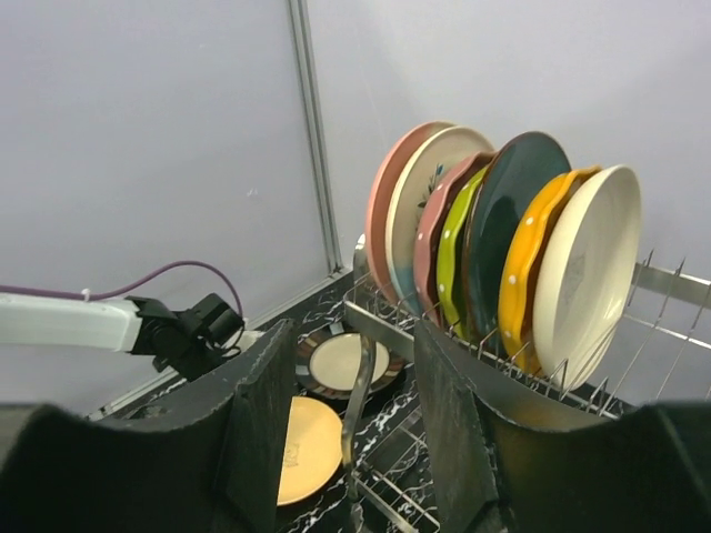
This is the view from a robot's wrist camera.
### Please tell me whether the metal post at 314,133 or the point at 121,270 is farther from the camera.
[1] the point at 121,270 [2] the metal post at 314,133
2

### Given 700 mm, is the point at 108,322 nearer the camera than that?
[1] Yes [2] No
1

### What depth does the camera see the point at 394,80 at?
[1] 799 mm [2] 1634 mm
1

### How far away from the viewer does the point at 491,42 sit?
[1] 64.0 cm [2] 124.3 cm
1

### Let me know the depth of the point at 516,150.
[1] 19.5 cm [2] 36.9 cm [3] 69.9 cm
2

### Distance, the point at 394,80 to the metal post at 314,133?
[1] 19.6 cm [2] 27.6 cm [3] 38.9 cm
2

